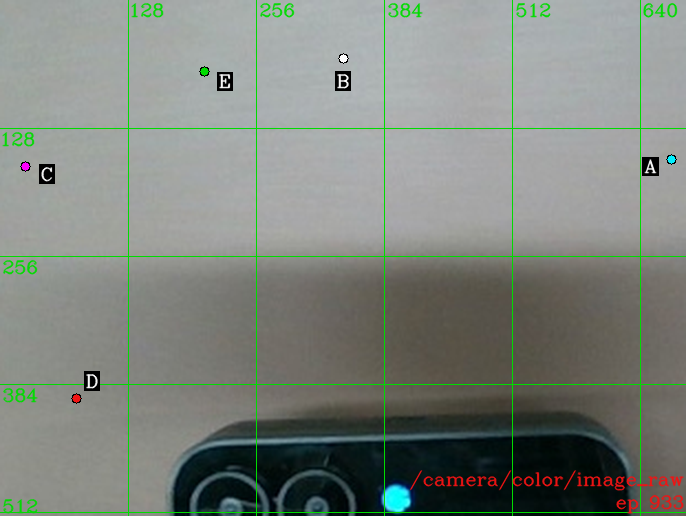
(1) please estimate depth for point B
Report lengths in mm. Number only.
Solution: 169
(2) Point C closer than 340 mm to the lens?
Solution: yes
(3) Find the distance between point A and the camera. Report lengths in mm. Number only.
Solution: 162
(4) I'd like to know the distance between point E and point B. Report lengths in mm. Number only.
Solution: 27
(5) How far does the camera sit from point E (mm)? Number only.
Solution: 173
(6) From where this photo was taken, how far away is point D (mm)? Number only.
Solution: 184
